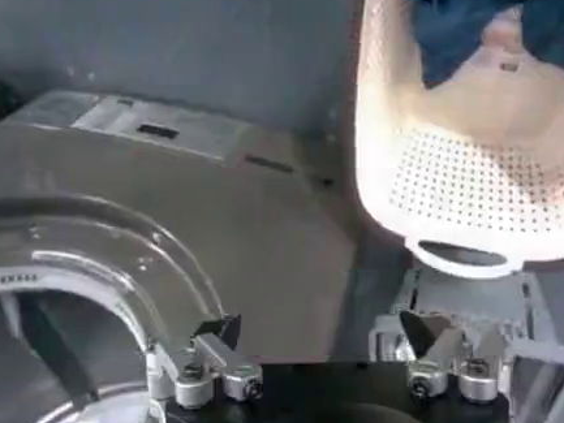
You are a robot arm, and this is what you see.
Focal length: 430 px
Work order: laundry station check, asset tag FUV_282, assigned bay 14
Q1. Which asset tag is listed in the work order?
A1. FUV_282

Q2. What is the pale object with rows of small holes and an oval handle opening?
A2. A laundry basket

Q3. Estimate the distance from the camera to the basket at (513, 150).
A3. about 54.8 cm

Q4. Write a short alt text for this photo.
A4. Robot gripper near a laundry machine and basket

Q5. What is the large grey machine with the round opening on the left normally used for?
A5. Washing or drying clothes

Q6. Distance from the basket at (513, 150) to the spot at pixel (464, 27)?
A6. about 17.7 cm

